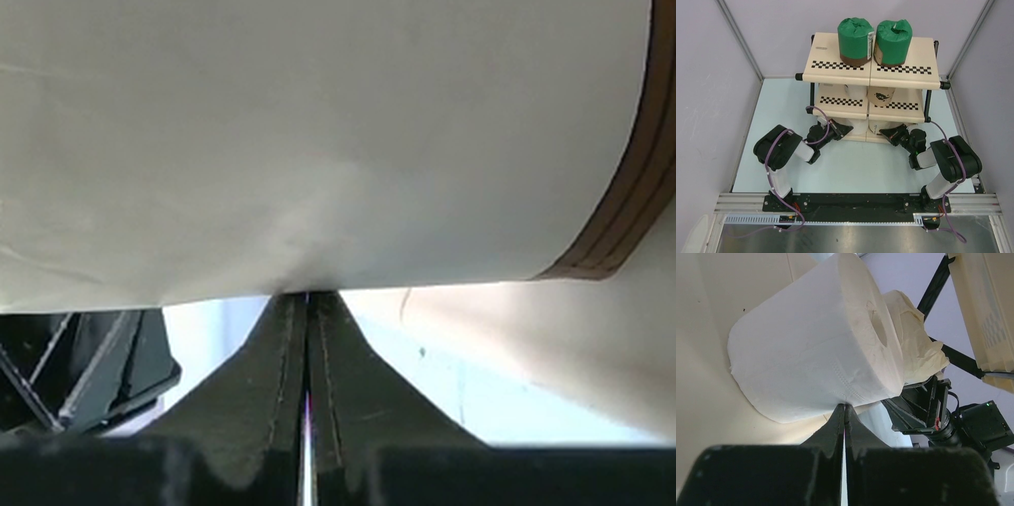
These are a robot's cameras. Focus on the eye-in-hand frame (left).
Q1. How far does the cream-wrapped roll seen at (267, 19) sit from the point at (207, 408)? Report lengths in mm.
A1. Just about 51 mm.

Q2. How far does the point at (563, 256) sit from the point at (674, 139)? Report lengths in mm.
A2. Just about 28 mm.

Q3. How far does the point at (538, 89) sit from the point at (125, 364)? Report lengths in mm.
A3. Just about 249 mm.

Q4. How far does the point at (185, 117) sit from the point at (456, 376)? Report lengths in mm.
A4. Just about 181 mm.

Q5. Is it the case that the point at (674, 139) lies farther from the camera than the cream-wrapped roll seen at (267, 19)? Answer yes or no.
A5. yes

Q6. How far away from the viewer does the point at (185, 117) sit? Report lengths in mm.
A6. Roughly 106 mm.

Q7. Estimate how far from the lens the point at (207, 408) is. Report lengths in mm.
A7. Estimated at 87 mm.

Q8. Where along the depth axis is the point at (538, 89), counting from the camera? Report lengths in mm.
A8. The point at (538, 89) sits about 118 mm away.

